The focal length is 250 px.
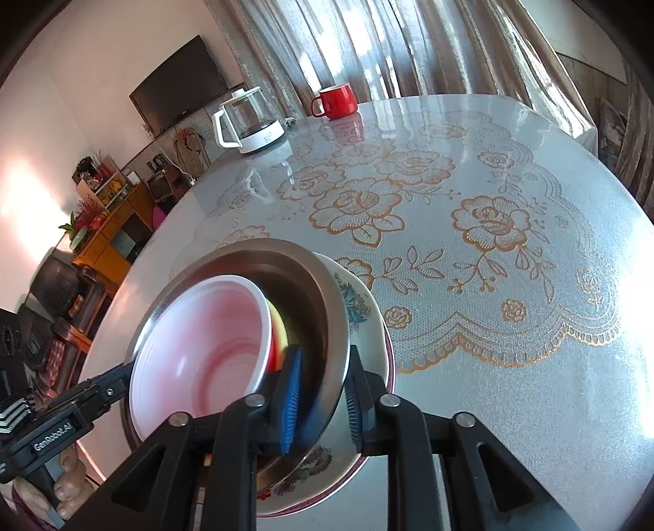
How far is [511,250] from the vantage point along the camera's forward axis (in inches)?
6.99

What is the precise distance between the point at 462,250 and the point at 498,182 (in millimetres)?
136

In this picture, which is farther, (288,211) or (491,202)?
(288,211)

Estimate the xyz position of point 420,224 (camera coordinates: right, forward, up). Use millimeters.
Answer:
(100, 233, 61)

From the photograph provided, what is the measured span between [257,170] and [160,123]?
2224 mm

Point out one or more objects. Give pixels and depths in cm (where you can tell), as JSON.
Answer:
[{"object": "yellow bowl", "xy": [280, 331], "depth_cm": 11.6}, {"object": "patterned ceramic plate", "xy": [368, 327], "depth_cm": 14.1}, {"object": "red mug", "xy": [337, 100], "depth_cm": 51.1}, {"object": "steel bowl", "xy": [311, 294], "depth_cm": 13.3}, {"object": "glass kettle", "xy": [251, 123]}, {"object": "white plastic bowl", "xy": [204, 347], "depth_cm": 16.2}]

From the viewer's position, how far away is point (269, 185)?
40.4 cm

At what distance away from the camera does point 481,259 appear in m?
0.185

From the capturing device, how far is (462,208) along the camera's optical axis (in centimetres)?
22.6

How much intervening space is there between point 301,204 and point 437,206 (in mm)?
176

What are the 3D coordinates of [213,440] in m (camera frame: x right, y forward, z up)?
(-0.033, 0.062, -0.048)

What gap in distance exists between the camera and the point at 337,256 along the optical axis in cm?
24.3

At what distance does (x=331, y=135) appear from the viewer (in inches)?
18.63

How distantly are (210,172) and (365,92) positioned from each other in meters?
1.318

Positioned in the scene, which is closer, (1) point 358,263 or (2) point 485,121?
(1) point 358,263

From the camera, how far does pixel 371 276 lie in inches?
8.46

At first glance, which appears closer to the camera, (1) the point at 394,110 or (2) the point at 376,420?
(2) the point at 376,420

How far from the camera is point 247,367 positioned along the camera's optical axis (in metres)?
0.156
